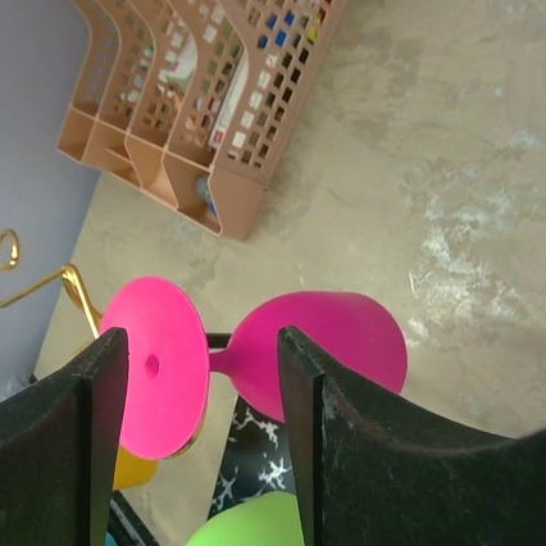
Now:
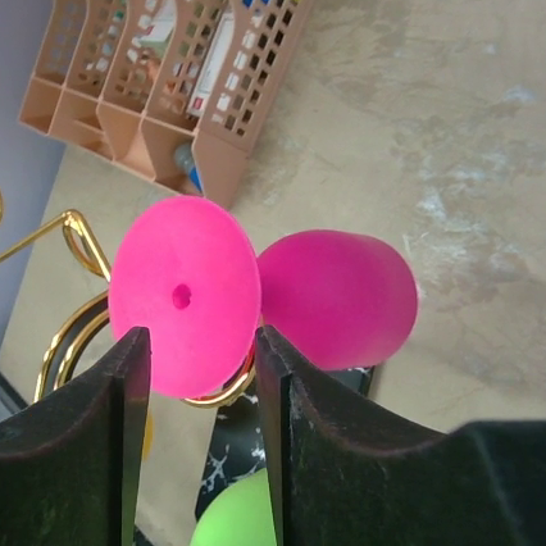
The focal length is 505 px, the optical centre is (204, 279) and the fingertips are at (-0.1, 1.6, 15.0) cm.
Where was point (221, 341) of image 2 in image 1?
[181, 408]
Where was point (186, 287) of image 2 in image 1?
[155, 358]
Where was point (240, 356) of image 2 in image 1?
[194, 423]
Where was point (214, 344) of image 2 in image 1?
[176, 410]
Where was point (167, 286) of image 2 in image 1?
[140, 355]
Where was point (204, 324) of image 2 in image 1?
[169, 392]
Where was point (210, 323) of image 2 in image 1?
[174, 392]
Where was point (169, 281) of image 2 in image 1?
[142, 351]
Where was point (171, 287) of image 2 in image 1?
[143, 357]
